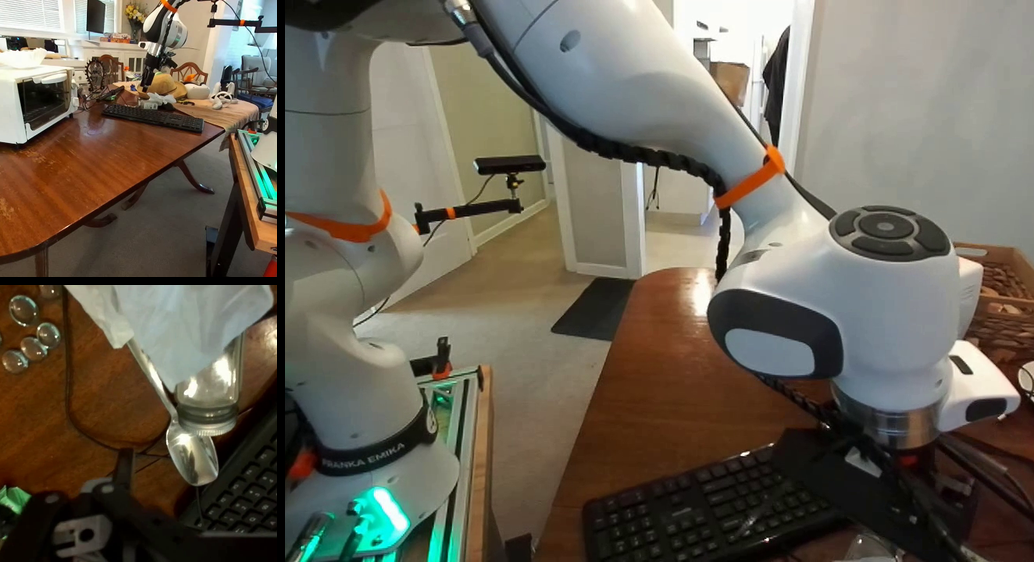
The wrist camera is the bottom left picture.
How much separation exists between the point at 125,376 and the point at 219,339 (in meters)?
0.104

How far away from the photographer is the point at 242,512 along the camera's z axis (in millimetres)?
286

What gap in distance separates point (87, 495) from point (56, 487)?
22.7cm

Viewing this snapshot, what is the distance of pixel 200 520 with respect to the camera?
29.5 cm

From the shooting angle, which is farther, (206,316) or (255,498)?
(255,498)

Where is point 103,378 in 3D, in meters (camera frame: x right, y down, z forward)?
(-0.027, -0.036, 0.256)

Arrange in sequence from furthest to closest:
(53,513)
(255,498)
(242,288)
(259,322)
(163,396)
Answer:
(255,498) → (163,396) → (259,322) → (242,288) → (53,513)

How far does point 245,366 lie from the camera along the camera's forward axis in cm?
23.5

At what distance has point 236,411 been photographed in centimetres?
21.0

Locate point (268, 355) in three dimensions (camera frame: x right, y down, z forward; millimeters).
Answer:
(93, -49, 227)

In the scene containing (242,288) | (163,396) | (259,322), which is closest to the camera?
(242,288)

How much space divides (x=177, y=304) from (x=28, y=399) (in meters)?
0.166

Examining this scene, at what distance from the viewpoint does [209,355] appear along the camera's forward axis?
0.166m

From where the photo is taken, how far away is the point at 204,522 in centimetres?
29.5

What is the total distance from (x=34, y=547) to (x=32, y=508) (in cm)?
1.9

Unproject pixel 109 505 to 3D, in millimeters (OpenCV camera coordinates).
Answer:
(-10, 28, 108)

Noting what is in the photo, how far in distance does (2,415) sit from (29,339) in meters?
0.083

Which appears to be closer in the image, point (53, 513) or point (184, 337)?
point (53, 513)

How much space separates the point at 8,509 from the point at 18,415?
10.4cm

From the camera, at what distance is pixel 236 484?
26.5 cm

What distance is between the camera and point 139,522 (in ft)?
0.300

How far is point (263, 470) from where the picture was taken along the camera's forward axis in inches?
10.15
